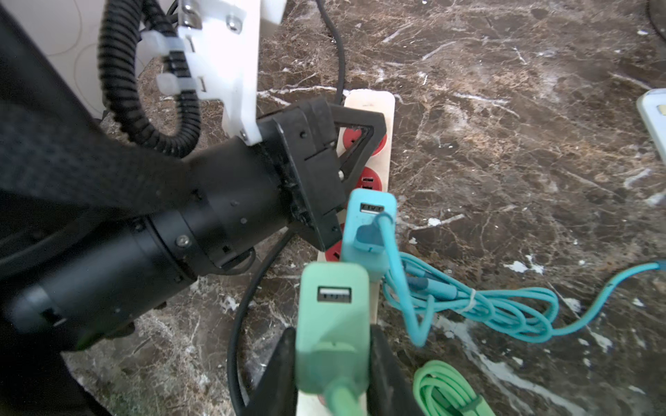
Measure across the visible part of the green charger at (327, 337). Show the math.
Actual size ≈ 2.4 cm
Edge pixels: (296, 337), (369, 339)
Size in pixels = √((369 − 296)² + (339 − 337)²) = 73 px
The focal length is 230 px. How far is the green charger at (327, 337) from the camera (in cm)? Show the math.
Depth = focal length × actual size ÷ size in pixels = 230 × 2.4 ÷ 73 = 7.6 cm
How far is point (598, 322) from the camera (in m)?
0.15
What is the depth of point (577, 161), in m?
0.19
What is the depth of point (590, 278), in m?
0.16
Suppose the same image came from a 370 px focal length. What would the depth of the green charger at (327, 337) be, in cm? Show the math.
Depth = focal length × actual size ÷ size in pixels = 370 × 2.4 ÷ 73 = 12.2 cm
